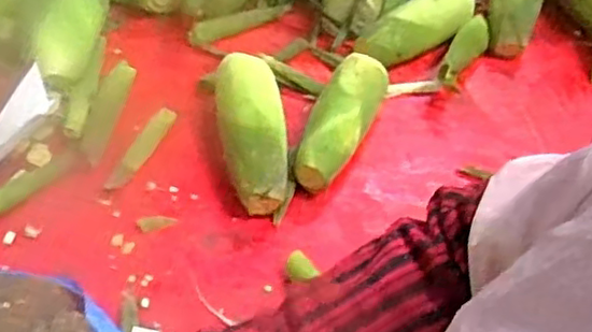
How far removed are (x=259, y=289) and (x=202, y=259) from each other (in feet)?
0.222

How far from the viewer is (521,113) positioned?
0.929 meters

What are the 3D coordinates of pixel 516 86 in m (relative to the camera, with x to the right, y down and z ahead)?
(0.290, -0.105, 0.955)

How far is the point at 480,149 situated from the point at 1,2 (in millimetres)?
639

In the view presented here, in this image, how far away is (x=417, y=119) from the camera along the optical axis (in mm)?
902

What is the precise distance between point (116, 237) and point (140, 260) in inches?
1.61

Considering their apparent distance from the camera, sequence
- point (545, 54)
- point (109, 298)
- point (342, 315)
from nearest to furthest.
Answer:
point (342, 315) < point (109, 298) < point (545, 54)

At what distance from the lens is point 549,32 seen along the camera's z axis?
1.010 m

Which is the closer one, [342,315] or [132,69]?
[342,315]

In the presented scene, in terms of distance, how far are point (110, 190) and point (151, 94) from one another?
0.157m

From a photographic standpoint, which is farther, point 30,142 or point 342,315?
point 30,142

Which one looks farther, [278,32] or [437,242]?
[278,32]

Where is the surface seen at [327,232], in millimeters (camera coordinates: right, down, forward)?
(34, 72, 770)

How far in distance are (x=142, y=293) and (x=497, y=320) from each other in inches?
17.76

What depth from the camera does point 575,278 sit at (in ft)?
0.914

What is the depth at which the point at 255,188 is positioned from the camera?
0.741 m

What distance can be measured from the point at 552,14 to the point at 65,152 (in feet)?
2.216

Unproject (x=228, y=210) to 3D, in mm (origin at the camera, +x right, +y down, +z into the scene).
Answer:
(-73, 48, 778)

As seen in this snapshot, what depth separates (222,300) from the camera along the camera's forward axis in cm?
69.4

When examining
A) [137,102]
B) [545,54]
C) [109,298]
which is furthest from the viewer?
[545,54]

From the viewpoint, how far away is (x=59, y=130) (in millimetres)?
813

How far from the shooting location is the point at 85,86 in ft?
2.815

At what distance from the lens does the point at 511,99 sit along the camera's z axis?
94.2 cm
